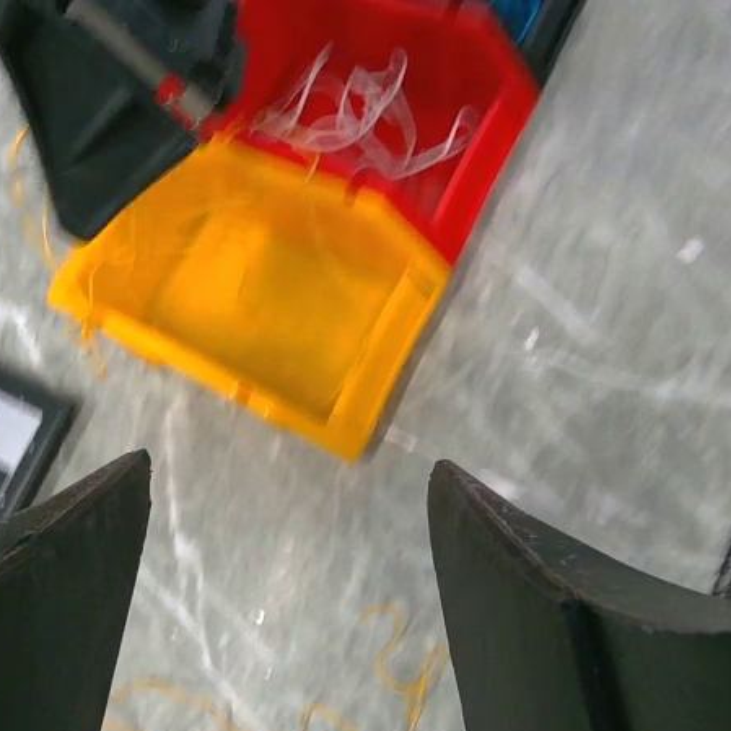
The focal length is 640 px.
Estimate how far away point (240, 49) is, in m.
0.21
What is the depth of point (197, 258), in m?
0.41
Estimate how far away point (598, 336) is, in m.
0.36
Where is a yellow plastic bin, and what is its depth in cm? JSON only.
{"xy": [256, 277], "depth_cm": 40.2}
